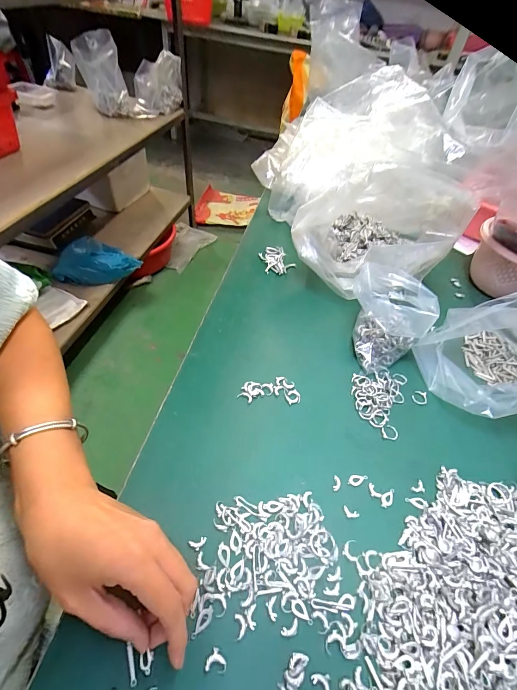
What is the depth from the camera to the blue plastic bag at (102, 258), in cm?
118.5
